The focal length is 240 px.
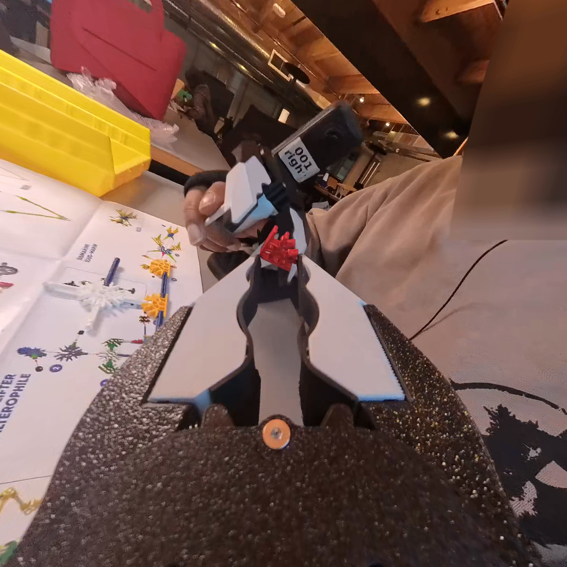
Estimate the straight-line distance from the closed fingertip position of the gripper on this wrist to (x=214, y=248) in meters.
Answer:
0.141

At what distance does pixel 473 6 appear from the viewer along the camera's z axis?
2.496 meters

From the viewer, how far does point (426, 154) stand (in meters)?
4.804

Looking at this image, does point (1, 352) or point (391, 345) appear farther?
point (1, 352)

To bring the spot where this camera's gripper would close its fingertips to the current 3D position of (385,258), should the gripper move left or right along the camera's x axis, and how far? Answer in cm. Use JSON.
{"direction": "right", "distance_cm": 12.1}

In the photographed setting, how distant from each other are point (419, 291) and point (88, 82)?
0.716 metres

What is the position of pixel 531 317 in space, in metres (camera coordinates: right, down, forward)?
(0.187, 0.026, 0.180)

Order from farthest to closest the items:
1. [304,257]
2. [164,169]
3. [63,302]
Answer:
1. [164,169]
2. [63,302]
3. [304,257]

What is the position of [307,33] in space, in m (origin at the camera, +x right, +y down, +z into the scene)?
(0.478, -4.897, 4.666)

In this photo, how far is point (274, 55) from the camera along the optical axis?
196.24 inches

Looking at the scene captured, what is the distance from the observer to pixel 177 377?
6.8cm

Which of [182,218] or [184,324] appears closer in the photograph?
[184,324]

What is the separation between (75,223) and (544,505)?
1.672 feet

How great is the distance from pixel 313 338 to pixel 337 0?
15.343 ft

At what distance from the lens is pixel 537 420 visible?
16.2 cm

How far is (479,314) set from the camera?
0.199 metres

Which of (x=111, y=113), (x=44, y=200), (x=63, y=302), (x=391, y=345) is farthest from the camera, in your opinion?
(x=111, y=113)

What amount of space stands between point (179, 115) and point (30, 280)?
72.38 inches

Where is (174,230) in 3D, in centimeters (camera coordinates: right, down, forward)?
(-19.2, -9.4, 42.2)

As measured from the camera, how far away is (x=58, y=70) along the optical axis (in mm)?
721

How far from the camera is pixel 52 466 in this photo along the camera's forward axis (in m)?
0.133

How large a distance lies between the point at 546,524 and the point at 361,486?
0.727ft

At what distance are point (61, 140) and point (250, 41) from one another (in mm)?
6584

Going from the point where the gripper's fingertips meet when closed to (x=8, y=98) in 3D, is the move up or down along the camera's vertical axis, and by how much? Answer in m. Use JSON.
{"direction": "up", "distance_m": 0.213}

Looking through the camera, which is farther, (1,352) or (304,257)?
(1,352)

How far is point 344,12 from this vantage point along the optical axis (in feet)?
10.089

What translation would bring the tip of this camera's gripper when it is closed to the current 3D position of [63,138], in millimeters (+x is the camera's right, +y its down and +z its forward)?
(-300, -183, 171)
